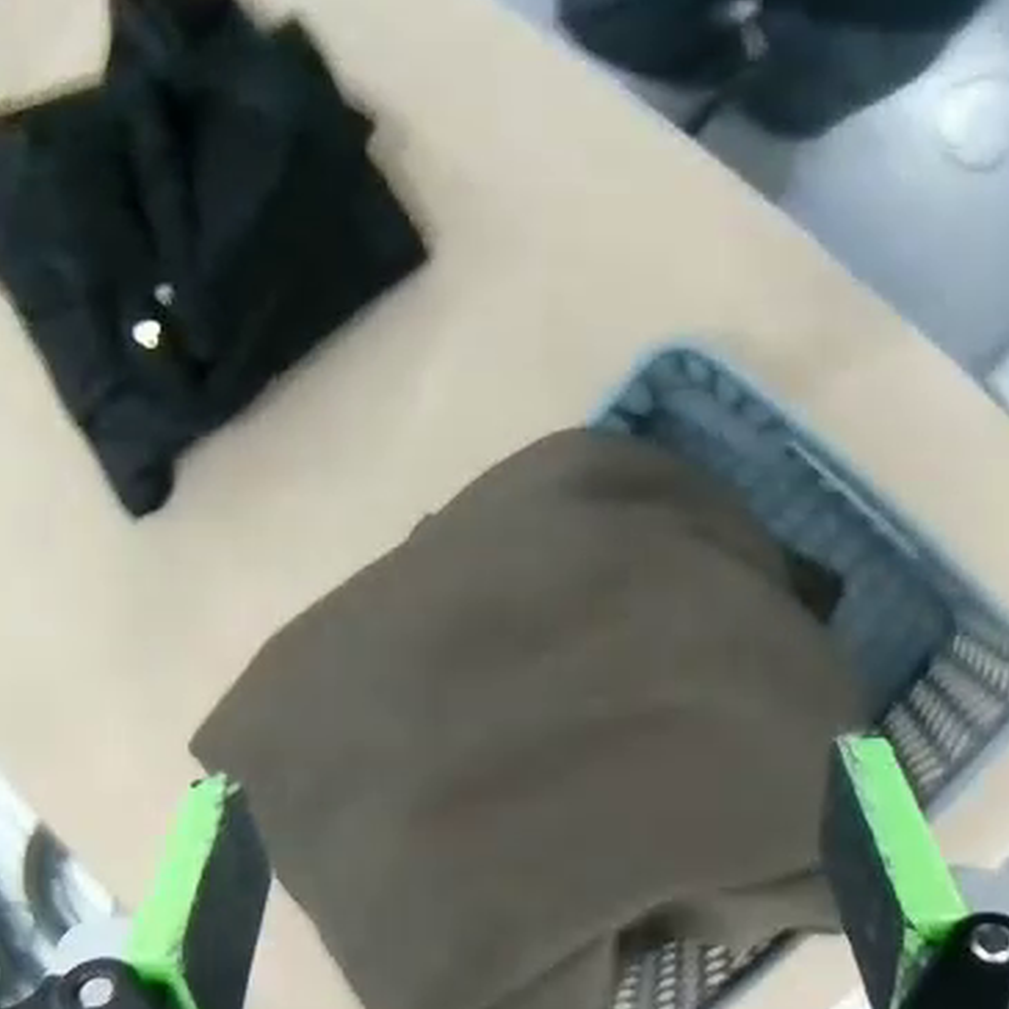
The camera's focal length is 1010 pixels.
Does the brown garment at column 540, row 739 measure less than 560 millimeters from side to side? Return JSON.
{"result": true}

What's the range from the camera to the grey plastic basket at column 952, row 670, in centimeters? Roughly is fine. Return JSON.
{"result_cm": 48}

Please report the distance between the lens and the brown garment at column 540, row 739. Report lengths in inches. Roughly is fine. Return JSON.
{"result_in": 13}

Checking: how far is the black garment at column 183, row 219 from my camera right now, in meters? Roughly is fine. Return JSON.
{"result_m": 0.47}

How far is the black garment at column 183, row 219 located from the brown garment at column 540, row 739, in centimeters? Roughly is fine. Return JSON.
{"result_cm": 33}

